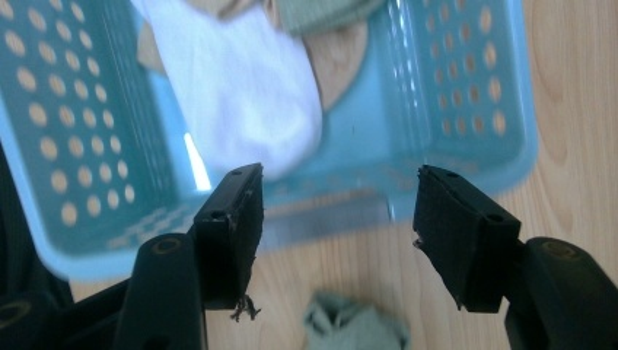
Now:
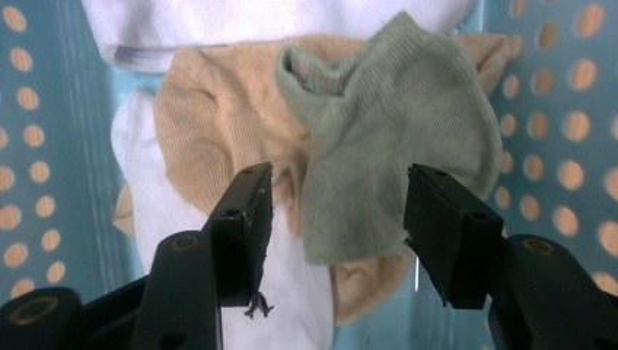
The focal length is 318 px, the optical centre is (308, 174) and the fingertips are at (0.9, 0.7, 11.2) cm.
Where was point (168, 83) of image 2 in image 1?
out of view
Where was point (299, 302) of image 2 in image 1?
[290, 84]
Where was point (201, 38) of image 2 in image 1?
out of view
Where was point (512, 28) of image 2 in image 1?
out of view
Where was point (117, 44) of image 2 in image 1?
out of view
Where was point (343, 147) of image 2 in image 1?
out of view
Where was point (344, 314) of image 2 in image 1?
[327, 92]
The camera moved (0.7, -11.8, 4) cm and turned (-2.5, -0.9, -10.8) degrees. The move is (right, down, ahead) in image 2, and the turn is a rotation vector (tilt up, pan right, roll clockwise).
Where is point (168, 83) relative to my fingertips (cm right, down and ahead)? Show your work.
Match in image 1: out of view, so can't triangulate
Depth: about 13.3 cm
Right of the camera = (x - centre x) * depth / focal length = (168 - 308) * 13.3 / 318 = -5.9 cm
Down from the camera = (y - centre y) * depth / focal length = (83 - 174) * 13.3 / 318 = -3.8 cm
Offset = (right, down, depth) - fingertips = (-5.9, -3.8, 13.3) - (0.9, 0.7, 11.2) = (-6.8, -4.5, 2.1) cm
Between the fingers? no
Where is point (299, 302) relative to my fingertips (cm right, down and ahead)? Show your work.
Match in image 1: (290, 84)
Lens distortion: small
Without the rotation = (290, 84) rotated by (2.5, 0.9, 10.8) degrees = (313, 68)
Parallax in y = 68 - 302 = -234 px
Pixels from centre = 68 - 174 = -106 px
Depth = (focal length * move down - pixels from centre * move ahead) / parallax = (318 * (-11.8) - (-106) * 4) / (-234) = (-3752.4 - (-424)) / (-234) = -3328.4 / (-234) = 14.2 cm
Right of the camera = (x - centre x) * depth / focal length = (299 - 308) * 14.2 / 318 = -0.4 cm
Down from the camera = (y - centre y) * depth / focal length = (302 - 174) * 14.2 / 318 = 5.7 cm
Offset = (right, down, depth) - fingertips = (-0.4, 5.7, 14.2) - (0.9, 0.7, 11.2) = (-1.3, 5.0, 3.0) cm
Between the fingers? no
